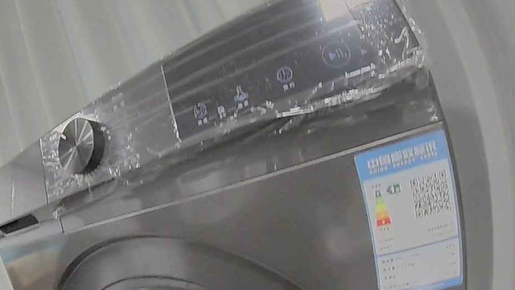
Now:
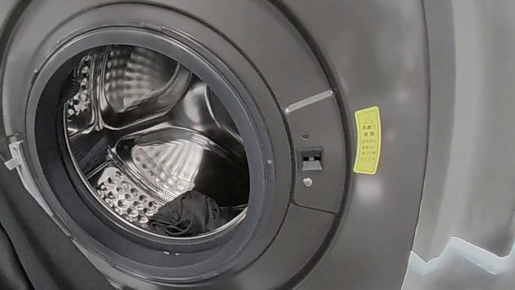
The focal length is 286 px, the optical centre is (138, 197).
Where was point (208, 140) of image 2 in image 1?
out of view
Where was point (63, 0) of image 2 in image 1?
[126, 262]
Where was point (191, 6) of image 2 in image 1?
out of view
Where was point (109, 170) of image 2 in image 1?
out of view
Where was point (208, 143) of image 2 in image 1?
out of view
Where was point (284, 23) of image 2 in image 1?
out of view
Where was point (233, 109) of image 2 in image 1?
out of view
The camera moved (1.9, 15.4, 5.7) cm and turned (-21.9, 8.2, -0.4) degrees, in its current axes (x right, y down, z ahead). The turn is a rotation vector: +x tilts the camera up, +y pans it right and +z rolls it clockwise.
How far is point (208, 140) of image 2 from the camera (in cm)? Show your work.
Same point in image 1: out of view, so can't triangulate
Depth ≈ 56.0 cm
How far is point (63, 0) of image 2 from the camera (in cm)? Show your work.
Same point in image 1: (126, 262)
Lens distortion: too large to triangulate
Depth ≈ 25.5 cm
